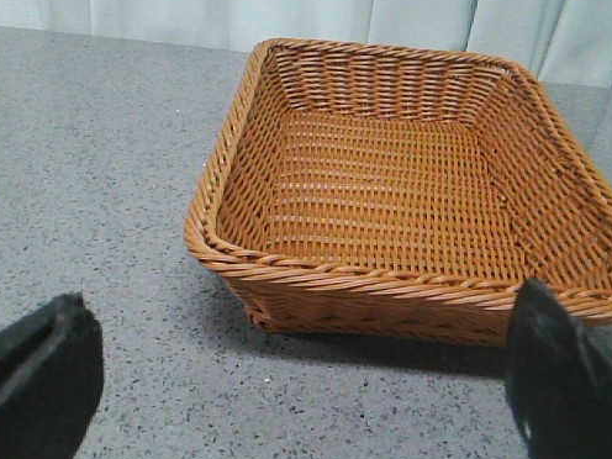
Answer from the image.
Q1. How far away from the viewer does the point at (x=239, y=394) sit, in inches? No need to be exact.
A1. 12 inches

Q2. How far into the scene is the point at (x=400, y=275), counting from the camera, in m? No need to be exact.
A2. 0.28 meters

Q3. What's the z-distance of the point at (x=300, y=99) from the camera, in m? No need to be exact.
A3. 0.54 meters

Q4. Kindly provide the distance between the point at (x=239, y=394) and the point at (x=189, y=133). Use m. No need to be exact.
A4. 0.28 meters

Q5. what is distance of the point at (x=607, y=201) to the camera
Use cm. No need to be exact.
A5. 35 centimeters

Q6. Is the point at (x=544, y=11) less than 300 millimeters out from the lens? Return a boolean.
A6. False

